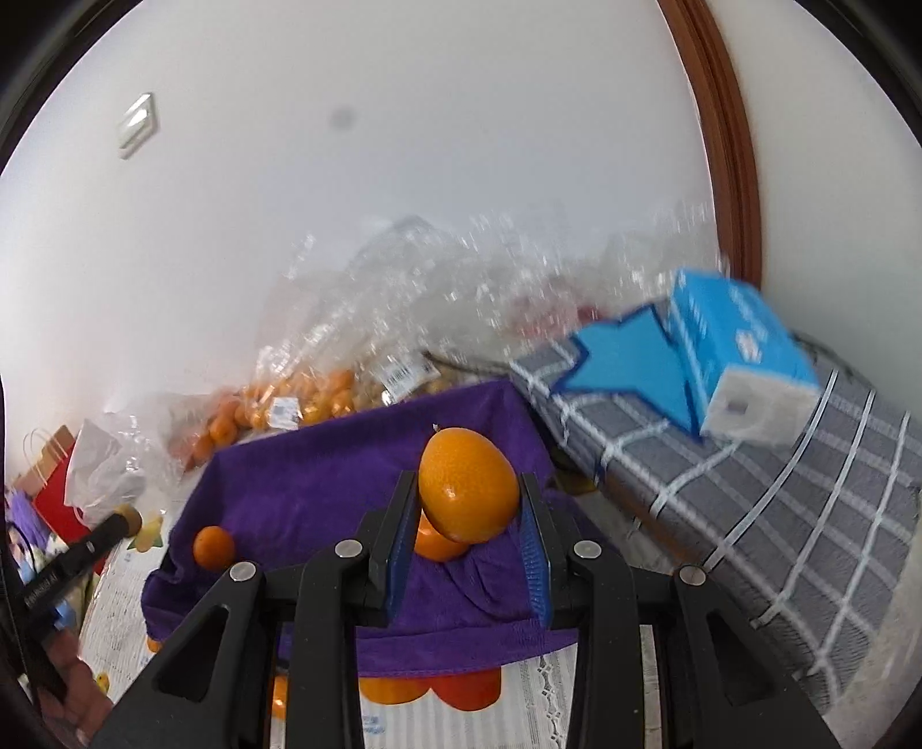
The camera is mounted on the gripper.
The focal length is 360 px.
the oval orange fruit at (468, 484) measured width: 0.030 m
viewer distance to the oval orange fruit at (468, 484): 0.100 m
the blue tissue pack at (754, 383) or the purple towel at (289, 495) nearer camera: The blue tissue pack
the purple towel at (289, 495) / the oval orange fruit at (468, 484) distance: 0.256 m
